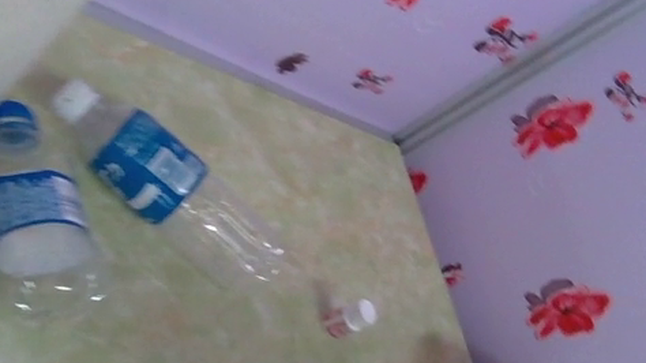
Is the white cap at (77, 98) slimmer than 2 centimeters? True or false?
false
Centring the blue-capped bottle at (42, 255) horizontally in the frame: does it need to travel right or left?
right
In the image, to move the blue-capped bottle at (42, 255) to the white cap at (77, 98), is the direction down or up?
up
